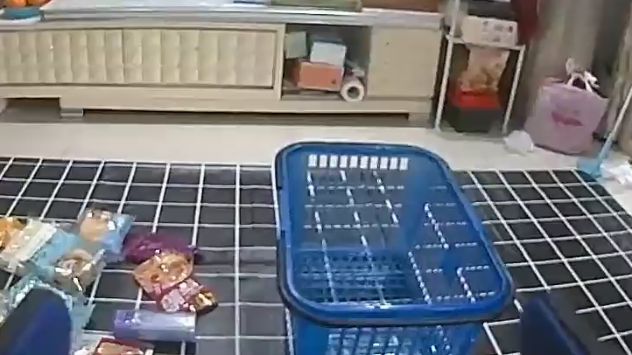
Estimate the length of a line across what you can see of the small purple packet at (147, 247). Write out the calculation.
Physical size ≈ 8.1 cm
Endpoints: (122, 247), (193, 247)
Apparent size = 193 − 122 = 71 px
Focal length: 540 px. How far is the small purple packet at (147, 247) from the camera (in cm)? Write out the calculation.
Distance from the camera = focal length × physical size / apparent size = 540 × 8.1 / 71 = 61.6 cm
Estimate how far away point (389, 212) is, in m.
0.597
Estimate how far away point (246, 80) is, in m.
1.898
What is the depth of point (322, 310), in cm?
34.3
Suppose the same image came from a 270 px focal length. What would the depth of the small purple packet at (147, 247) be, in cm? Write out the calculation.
Distance from the camera = focal length × physical size / apparent size = 270 × 8.1 / 71 = 30.8 cm
